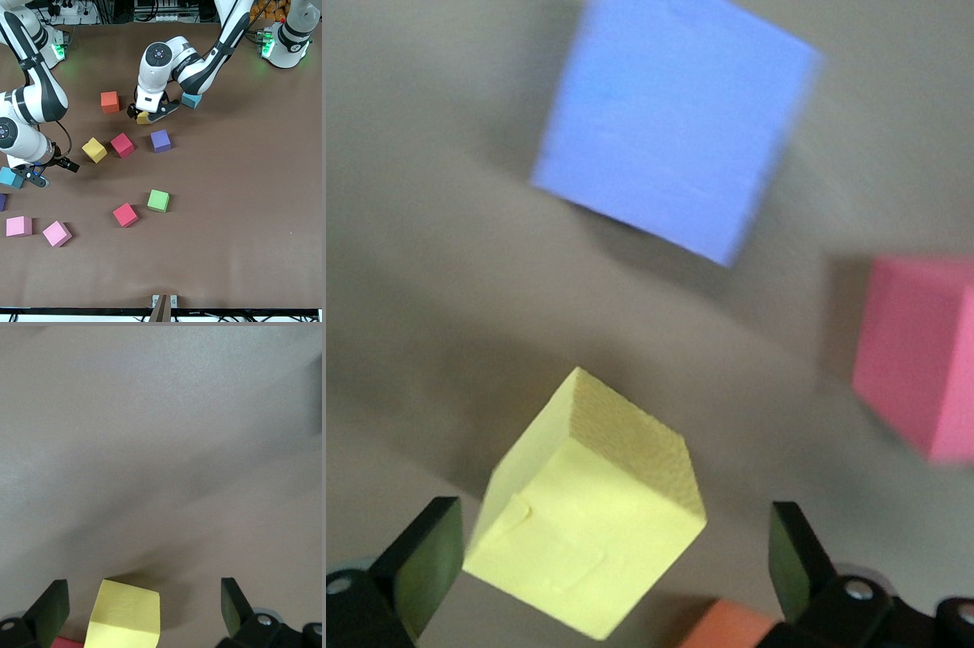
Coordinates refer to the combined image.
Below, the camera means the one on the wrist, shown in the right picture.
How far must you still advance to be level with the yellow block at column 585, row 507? 0.8 cm
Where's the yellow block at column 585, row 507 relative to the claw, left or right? left
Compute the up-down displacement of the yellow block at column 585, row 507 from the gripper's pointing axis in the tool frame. 0.3 cm up
